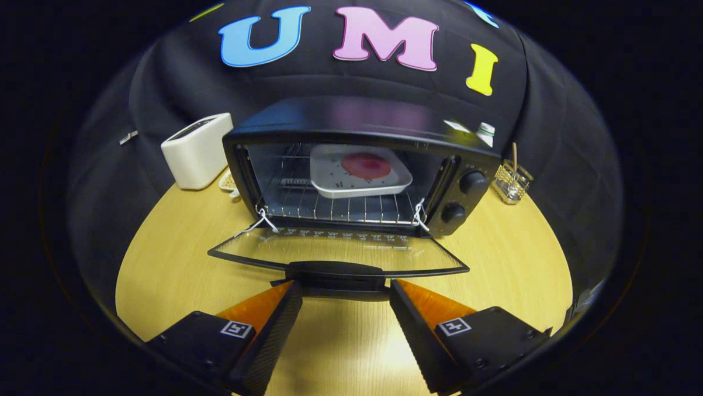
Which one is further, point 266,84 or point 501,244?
point 266,84

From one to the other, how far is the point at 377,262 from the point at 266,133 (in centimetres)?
23.8

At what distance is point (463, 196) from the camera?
0.718 feet

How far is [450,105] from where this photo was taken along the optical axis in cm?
59.3

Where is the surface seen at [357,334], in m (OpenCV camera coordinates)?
(0.008, 0.192, 0.178)

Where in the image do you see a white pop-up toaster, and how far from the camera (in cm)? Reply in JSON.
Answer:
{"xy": [197, 150], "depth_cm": 31.4}

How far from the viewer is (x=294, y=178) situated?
332 mm

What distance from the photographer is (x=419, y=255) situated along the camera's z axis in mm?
274

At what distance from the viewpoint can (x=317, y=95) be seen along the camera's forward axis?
0.547 m

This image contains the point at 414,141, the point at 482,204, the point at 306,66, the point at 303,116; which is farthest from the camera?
the point at 306,66

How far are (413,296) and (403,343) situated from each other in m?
0.141

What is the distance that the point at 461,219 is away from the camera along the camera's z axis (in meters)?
0.233

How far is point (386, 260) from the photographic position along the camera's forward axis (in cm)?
26.5

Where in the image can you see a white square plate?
(359, 172)

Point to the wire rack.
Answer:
(331, 207)

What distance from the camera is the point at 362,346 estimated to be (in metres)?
0.163

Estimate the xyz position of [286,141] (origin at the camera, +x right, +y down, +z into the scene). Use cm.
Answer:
(-6.4, -6.5, 17.5)

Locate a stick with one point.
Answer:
(515, 155)

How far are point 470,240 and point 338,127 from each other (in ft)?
1.046

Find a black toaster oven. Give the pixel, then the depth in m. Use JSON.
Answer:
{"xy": [355, 122], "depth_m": 0.192}

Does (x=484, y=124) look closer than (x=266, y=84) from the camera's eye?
Yes

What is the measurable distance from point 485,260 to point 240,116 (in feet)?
2.768
